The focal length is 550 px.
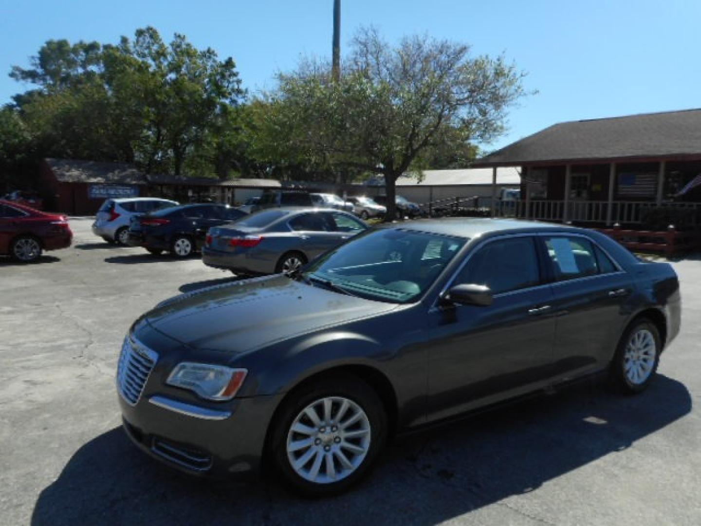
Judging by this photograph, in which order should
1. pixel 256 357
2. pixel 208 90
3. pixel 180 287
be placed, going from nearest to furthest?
1. pixel 256 357
2. pixel 180 287
3. pixel 208 90

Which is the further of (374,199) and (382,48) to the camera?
(374,199)

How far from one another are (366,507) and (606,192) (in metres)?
21.4

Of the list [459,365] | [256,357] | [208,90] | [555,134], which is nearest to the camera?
[256,357]

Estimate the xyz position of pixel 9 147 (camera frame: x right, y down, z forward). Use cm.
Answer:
(-2582, -874, 4159)

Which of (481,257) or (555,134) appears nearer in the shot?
(481,257)

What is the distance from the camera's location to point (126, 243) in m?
16.9

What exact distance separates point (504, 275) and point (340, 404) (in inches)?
64.4

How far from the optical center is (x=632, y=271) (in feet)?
15.6

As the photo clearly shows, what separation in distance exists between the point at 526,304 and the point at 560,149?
19580mm

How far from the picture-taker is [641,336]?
4812mm

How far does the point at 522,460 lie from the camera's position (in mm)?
3574

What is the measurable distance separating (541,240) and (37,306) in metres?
7.22

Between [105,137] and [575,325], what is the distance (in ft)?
154

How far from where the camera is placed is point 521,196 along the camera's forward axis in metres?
24.3

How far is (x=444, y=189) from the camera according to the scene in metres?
45.4

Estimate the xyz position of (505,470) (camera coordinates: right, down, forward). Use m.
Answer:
(0.97, 1.30, 3.44)

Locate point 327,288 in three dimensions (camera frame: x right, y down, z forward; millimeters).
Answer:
(-163, 180, 3955)

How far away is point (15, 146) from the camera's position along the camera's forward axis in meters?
41.9

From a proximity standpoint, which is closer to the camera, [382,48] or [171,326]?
[171,326]

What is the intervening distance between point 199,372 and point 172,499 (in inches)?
30.1

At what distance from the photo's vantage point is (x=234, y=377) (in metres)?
2.84

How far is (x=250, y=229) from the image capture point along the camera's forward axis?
10000mm
